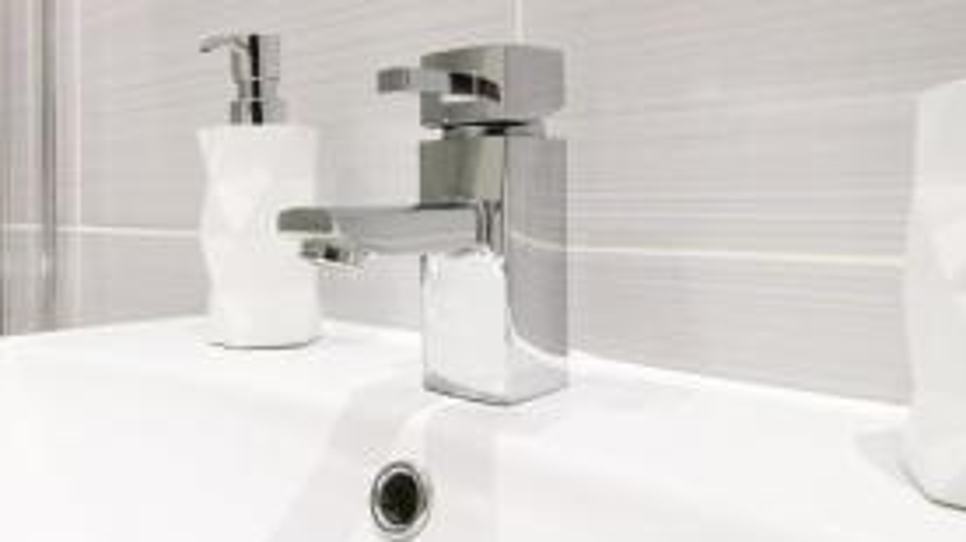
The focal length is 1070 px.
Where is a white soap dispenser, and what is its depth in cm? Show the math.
Location: (253, 208)
Opposite edges: (250, 36), (260, 344)
Span in the image = sqrt((260 - 250)**2 + (344 - 36)**2) = 308 px
Actual span ~ 15.8 cm
Depth = focal length * actual span / span in the image = 1070 * 15.8 / 308 = 54.9 cm
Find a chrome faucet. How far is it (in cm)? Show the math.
Location: (474, 222)
Opposite edges: (467, 47), (481, 400)
Span in the image = sqrt((481 - 467)**2 + (400 - 47)**2) = 353 px
Actual span ~ 14.4 cm
Depth = focal length * actual span / span in the image = 1070 * 14.4 / 353 = 43.6 cm
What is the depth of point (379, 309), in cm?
59.9
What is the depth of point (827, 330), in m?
0.42
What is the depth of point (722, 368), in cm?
45.1
